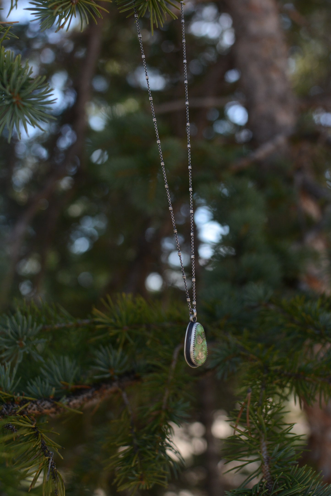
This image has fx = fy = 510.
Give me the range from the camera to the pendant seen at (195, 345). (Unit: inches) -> ~10.5 inches
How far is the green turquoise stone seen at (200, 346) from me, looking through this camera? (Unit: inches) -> ~10.6 inches
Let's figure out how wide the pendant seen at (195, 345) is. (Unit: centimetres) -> ~1.2 centimetres
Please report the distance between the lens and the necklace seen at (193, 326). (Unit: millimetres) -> ~272 millimetres
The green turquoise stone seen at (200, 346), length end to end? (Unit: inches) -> ~0.8 inches
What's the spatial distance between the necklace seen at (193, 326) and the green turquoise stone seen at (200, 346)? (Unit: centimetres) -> ~1.1 centimetres
